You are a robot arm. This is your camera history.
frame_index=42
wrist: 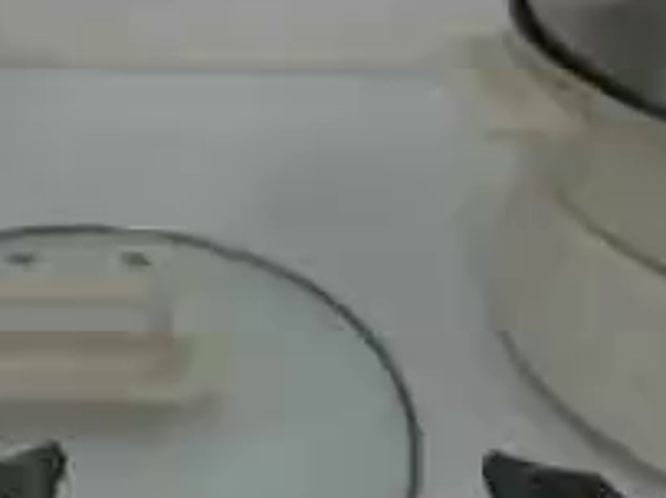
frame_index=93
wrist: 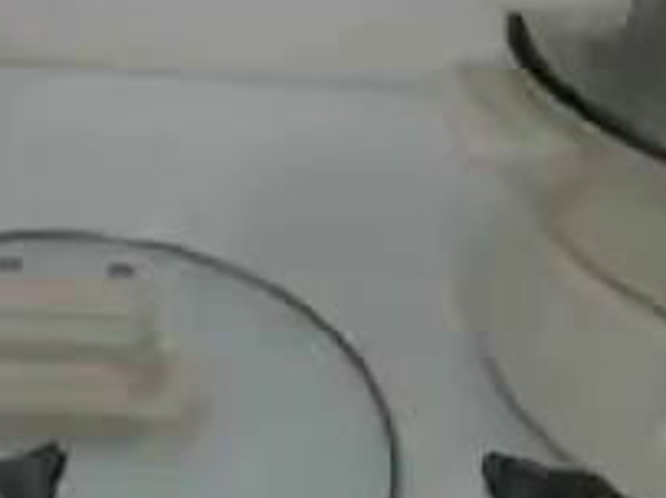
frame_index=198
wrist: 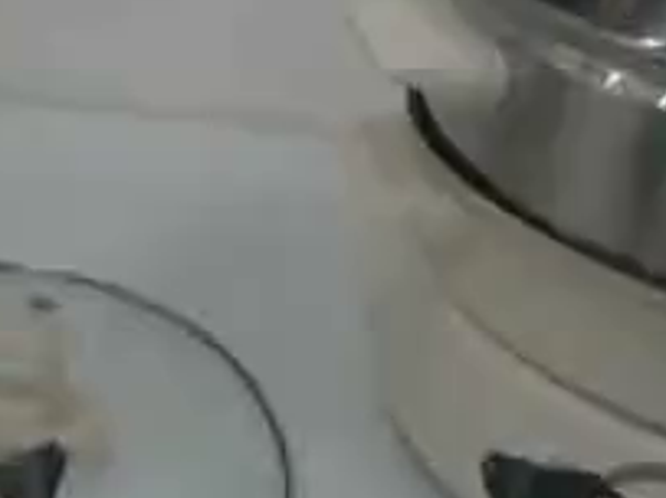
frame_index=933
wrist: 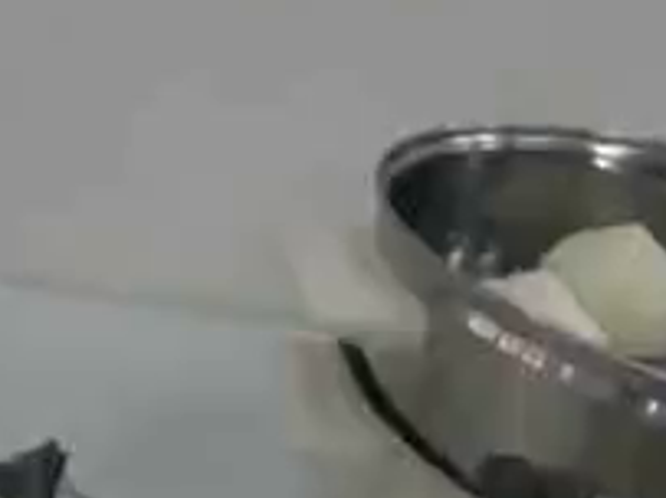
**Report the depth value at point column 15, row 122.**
Somewhere near 28.5in.

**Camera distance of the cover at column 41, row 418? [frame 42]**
About 17.2in from the camera.

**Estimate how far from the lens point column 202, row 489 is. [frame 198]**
Depth: 18.0in.

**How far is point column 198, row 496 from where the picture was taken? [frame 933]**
Its depth is about 23.7in.

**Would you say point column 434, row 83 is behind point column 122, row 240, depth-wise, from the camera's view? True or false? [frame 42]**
True

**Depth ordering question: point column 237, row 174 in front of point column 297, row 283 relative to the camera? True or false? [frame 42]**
False

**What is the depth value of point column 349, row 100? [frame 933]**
I'd say 28.6in.

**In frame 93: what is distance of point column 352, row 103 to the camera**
28.6in, roughly.

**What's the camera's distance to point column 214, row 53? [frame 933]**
About 27.9in.

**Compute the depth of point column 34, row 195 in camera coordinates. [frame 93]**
23.1in, roughly.

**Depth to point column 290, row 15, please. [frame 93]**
Depth: 28.2in.

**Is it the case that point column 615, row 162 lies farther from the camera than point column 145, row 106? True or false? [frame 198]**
False

